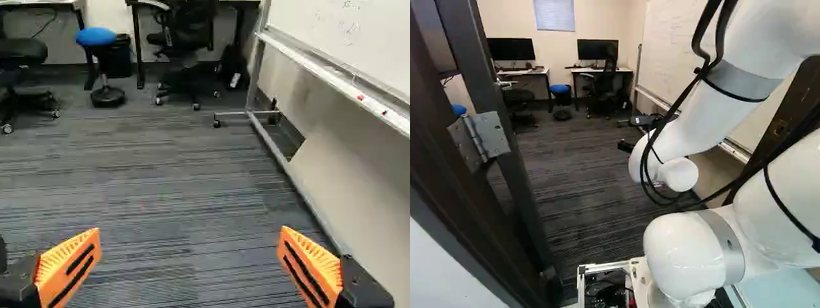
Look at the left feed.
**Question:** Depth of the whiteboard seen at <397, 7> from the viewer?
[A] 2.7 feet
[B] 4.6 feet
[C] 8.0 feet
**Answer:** [A]

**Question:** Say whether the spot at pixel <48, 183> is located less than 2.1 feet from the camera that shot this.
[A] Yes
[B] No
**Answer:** [B]

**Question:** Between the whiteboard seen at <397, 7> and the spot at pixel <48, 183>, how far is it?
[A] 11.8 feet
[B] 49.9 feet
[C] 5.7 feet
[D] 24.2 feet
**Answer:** [C]

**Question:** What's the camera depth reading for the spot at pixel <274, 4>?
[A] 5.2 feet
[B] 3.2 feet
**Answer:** [A]

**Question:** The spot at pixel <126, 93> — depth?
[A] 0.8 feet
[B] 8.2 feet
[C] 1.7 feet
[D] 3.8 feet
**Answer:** [B]

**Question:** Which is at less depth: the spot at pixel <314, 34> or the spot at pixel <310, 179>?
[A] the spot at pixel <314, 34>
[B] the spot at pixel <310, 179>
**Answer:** [A]

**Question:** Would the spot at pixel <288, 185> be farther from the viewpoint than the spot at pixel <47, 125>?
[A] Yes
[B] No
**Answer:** [B]

